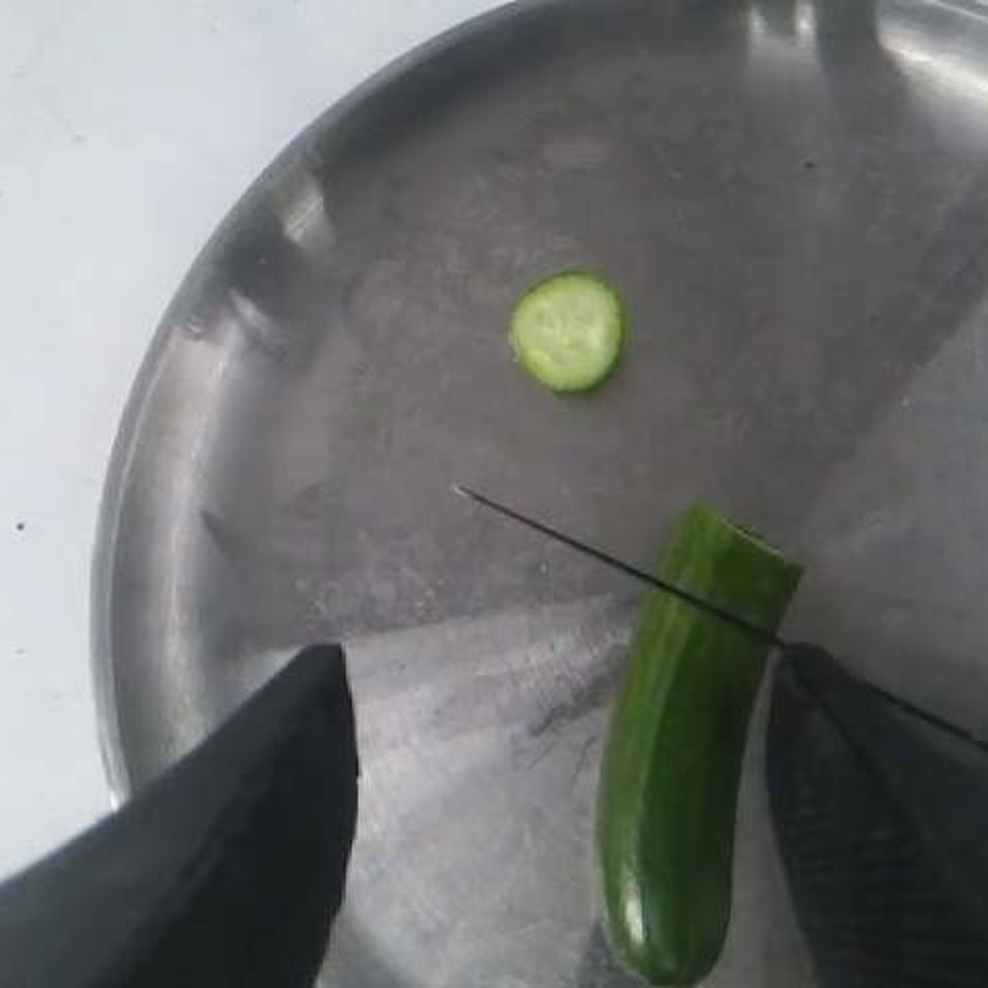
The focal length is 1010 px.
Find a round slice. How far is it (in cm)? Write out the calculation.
Position in the image: (565, 334)
Opposite edges: (530, 371), (612, 288)
Size in pixels = √((612 − 530)² + (371 − 288)²) = 117 px
Physical size ≈ 2.4 cm
Depth = focal length × physical size ÷ size in pixels = 1010 × 2.4 ÷ 117 = 20.7 cm
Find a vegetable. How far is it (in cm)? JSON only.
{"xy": [669, 772], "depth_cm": 17.1}
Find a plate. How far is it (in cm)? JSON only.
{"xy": [904, 245], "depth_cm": 21.9}
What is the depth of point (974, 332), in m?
0.215
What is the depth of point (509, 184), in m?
0.219
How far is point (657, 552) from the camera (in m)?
0.204
